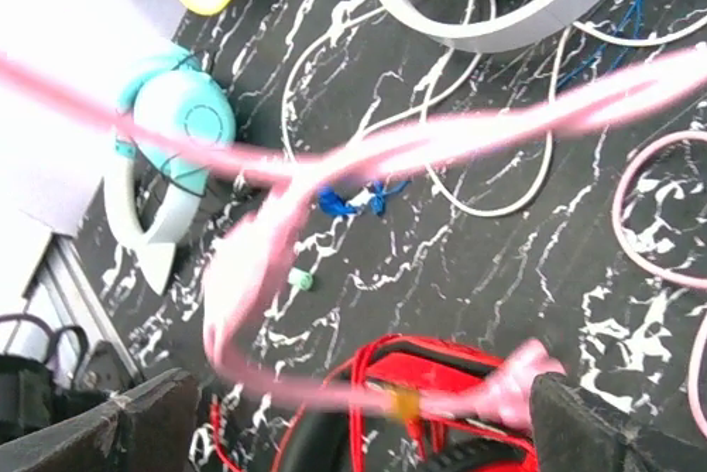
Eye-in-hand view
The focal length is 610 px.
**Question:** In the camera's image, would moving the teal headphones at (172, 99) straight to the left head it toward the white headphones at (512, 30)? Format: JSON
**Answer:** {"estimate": "no"}

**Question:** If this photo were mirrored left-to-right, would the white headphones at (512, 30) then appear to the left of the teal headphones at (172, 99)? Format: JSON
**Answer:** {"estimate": "yes"}

